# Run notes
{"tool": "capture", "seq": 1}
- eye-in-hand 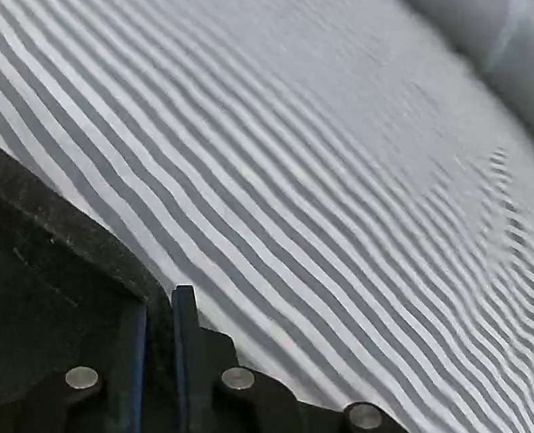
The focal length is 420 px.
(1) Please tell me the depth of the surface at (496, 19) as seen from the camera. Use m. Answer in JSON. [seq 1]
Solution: {"answer_m": 0.520}
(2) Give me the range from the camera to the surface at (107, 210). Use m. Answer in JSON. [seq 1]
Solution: {"answer_m": 0.214}
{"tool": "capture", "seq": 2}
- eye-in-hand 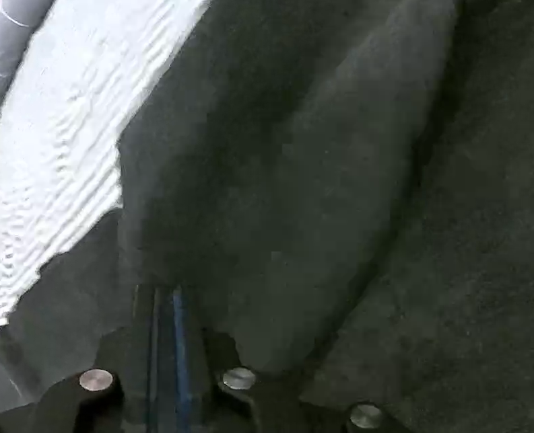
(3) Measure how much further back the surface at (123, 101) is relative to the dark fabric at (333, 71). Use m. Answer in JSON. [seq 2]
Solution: {"answer_m": 0.172}
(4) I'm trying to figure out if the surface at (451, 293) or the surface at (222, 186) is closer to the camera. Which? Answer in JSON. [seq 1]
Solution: {"answer": "surface at (222, 186)"}
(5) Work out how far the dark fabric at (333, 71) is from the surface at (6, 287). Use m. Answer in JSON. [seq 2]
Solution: {"answer_m": 0.525}
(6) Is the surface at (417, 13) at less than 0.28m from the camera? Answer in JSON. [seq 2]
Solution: {"answer": true}
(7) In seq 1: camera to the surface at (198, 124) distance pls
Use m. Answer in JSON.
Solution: {"answer_m": 0.267}
